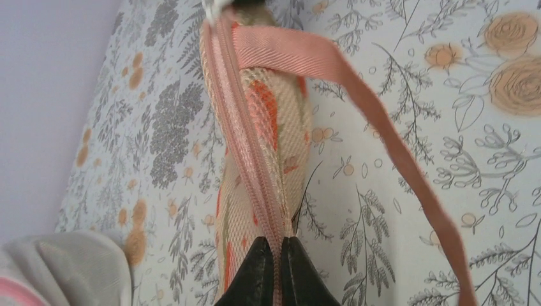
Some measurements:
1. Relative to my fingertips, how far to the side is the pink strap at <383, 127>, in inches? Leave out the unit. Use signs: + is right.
3.2
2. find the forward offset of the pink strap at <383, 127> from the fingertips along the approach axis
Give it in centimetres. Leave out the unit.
12.6
